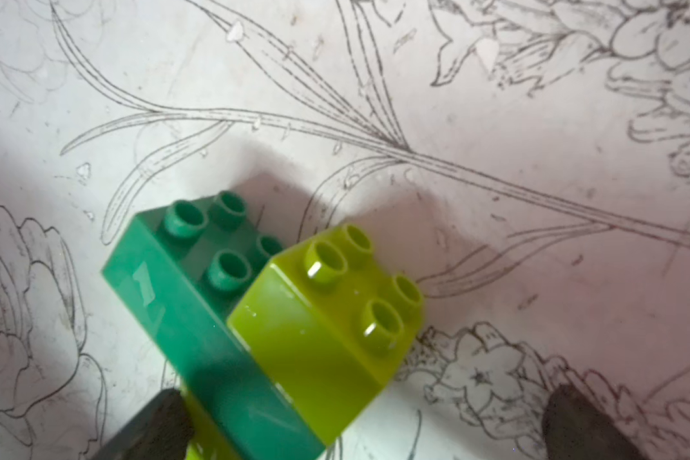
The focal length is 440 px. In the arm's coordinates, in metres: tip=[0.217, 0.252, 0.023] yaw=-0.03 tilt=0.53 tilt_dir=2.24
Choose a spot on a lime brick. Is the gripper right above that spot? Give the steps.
Lime brick: pixel (328, 321)
Where the gripper would land: (369, 414)
Offset right in the image ≈ -0.004 m
Offset up in the image ≈ 0.024 m
Image right, in the arm's axes = (cos(yaw), sin(yaw)) = (cos(-0.03), sin(-0.03)) = (1.000, -0.030)
Image up, in the arm's axes = (-sin(yaw), cos(yaw)) = (0.030, 1.000)
Move = offset right × image right + offset up × image up = -0.004 × (1.000, -0.030) + 0.024 × (0.030, 1.000) = (-0.003, 0.024) m
Goal = tip + move = (0.217, 0.252) + (-0.003, 0.024) = (0.214, 0.276) m
Length of the move = √((-0.003)² + 0.024²) = 0.024 m
Lined up (within 0.02 m)? 0.024 ≥ 0.02, so no
